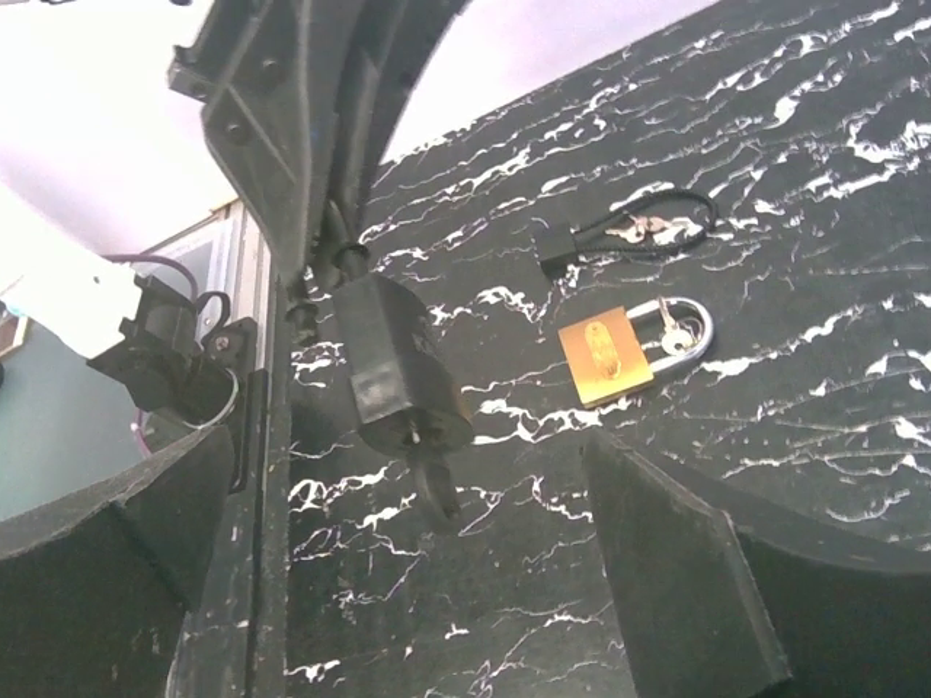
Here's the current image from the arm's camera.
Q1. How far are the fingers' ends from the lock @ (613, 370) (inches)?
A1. 12.2 inches from the fingertips.

